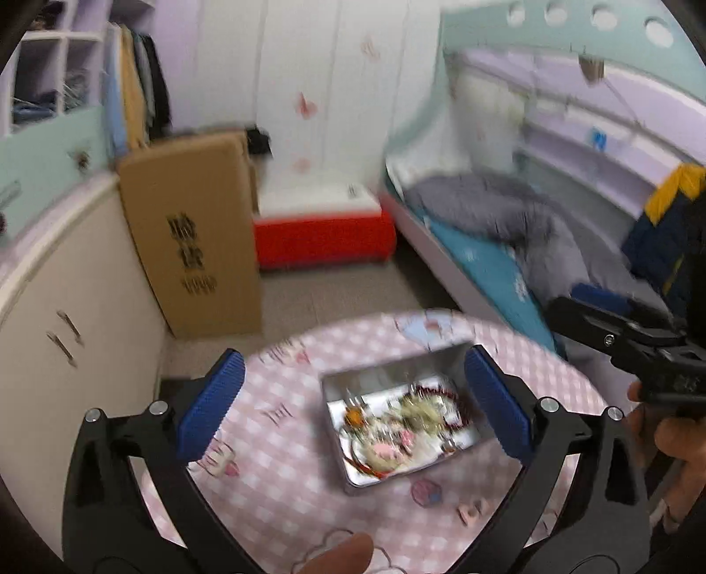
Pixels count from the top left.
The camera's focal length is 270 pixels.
(1) depth from camera for point (170, 116)
Solution: 92 centimetres
(2) How long would a straight line from point (475, 452) to point (268, 302) be?
Solution: 125 centimetres
(3) How far from point (276, 371) is point (468, 110)?
Solution: 191 centimetres
(4) Depth of point (475, 452) from the viewer?
Solution: 20 centimetres
(5) For point (446, 68) and point (276, 371), which is farther from the camera?
Solution: Point (446, 68)
